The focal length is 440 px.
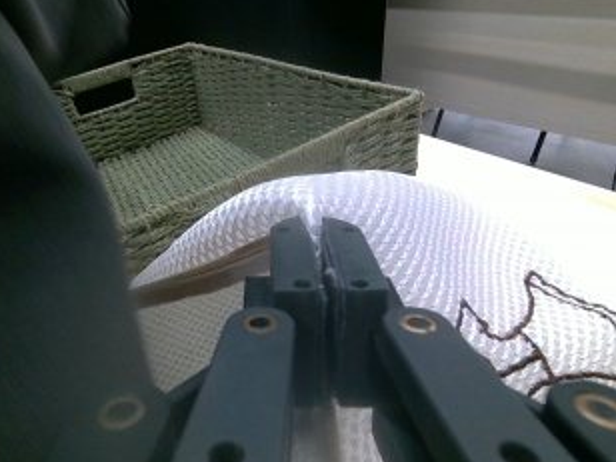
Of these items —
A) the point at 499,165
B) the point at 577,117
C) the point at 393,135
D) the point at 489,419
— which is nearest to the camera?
the point at 489,419

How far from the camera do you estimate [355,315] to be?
0.079 meters

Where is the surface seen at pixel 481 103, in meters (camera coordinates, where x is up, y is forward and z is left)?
(0.440, 1.536, -0.590)

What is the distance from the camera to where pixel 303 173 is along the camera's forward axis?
0.283 m

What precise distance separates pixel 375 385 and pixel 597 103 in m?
1.508

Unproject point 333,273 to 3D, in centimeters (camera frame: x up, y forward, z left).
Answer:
(-0.8, 8.6, -0.5)

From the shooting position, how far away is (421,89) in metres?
1.676

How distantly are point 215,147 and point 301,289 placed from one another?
510 mm

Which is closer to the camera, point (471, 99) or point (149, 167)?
point (149, 167)

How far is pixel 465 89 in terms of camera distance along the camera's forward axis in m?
1.554

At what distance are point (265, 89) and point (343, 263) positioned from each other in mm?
420

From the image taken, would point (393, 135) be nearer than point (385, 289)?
No

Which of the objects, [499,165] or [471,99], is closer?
[499,165]

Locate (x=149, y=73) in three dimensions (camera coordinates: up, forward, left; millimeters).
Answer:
(208, 553, 209)

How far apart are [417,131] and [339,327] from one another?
292mm

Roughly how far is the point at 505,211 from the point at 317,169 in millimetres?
202

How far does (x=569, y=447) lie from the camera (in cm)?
5.6

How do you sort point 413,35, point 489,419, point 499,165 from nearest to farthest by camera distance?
point 489,419
point 499,165
point 413,35

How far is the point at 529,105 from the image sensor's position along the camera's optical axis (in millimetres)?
1426

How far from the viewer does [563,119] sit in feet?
4.526

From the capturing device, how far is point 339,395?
82 millimetres

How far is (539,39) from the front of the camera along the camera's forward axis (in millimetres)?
1316
